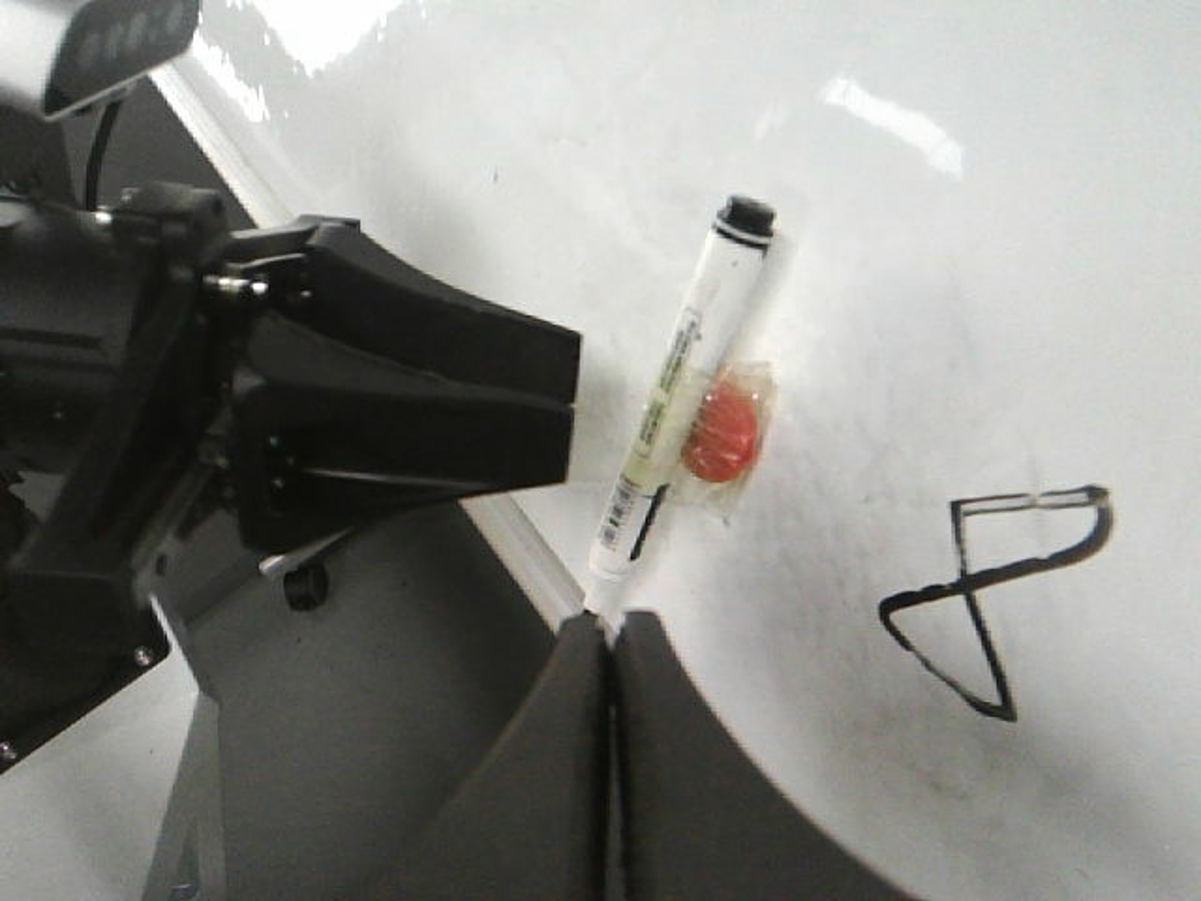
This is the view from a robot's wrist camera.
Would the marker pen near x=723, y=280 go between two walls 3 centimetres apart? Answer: Yes.
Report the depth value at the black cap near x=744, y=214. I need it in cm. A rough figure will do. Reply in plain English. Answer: The distance from the camera to the black cap near x=744, y=214 is 23 centimetres.
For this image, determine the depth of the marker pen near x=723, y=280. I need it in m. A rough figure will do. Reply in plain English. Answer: The estimated depth of the marker pen near x=723, y=280 from the camera is 0.23 metres.
